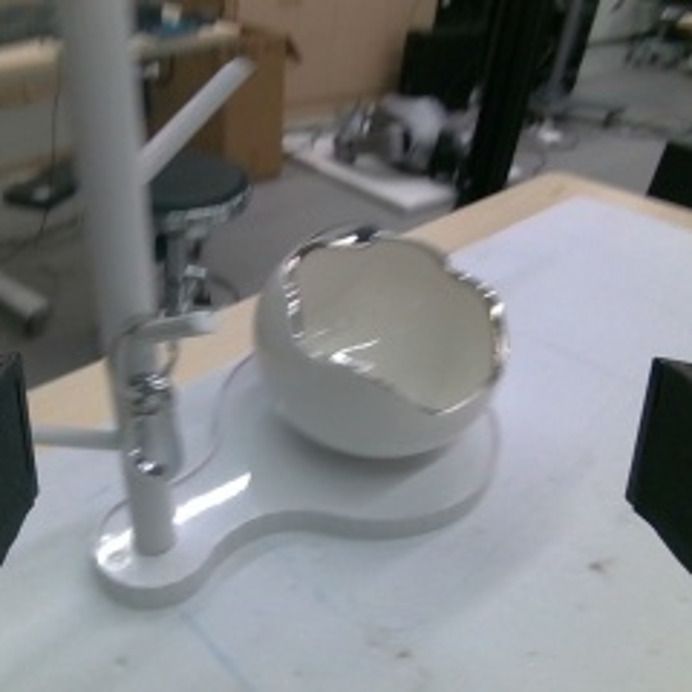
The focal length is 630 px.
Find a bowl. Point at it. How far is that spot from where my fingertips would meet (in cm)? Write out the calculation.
Where the fingertips would meet: at (321, 387), depth ≈ 11.4 cm
Bowl: at (382, 324), depth ≈ 38.0 cm
Ahead = object depth - fingertip depth = 38.0 - 11.4 = 26.6 cm
Right of the fingertips ≈ 5.9 cm
Down from the fingertips ≈ -2.1 cm
Straight-line distance = √(ahead² + right² + down²) = √(26.6² + 5.9² + (-2.1)²) = 27.3 cm
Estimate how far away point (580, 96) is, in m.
3.990
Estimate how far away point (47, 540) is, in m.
0.308
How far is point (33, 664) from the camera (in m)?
0.258
